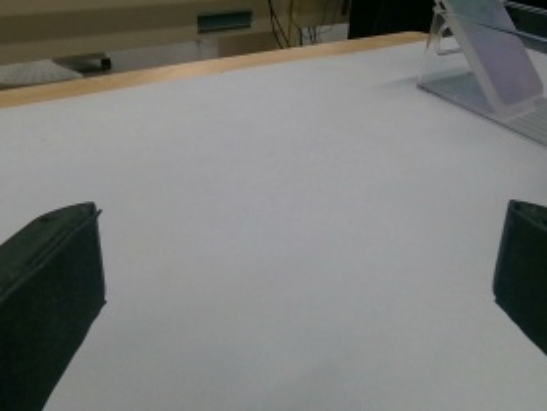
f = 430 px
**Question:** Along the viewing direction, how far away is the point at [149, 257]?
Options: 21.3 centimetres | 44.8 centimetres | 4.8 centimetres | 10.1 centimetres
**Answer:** 21.3 centimetres

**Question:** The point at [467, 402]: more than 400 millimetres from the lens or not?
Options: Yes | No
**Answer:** No

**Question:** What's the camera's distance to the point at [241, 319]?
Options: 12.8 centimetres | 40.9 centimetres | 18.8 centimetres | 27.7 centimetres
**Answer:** 18.8 centimetres

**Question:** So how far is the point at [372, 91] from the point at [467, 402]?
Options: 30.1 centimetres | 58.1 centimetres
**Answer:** 30.1 centimetres

